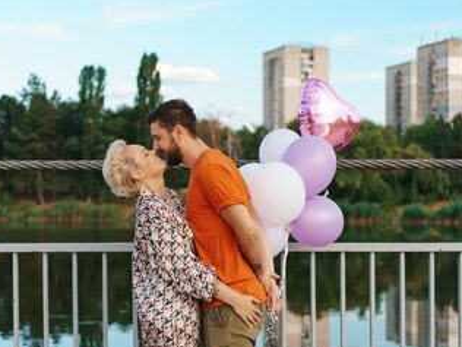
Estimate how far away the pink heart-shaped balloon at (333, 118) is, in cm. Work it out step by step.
Edges: (299, 101), (359, 128)
Physical size ≈ 27.5 cm
Size in pixels = √((359 − 299)² + (128 − 101)²) = 66 px
Focal length ≈ 920 px
Distance from the camera = focal length × physical size / size in pixels = 920 × 27.5 / 66 = 383.3 cm
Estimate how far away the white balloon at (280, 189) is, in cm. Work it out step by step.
Edges: (278, 161), (278, 225)
Physical size ≈ 23.1 cm
Size in pixels = 225 − 161 = 64 px
Distance from the camera = focal length × physical size / size in pixels = 920 × 23.1 / 64 = 332.1 cm
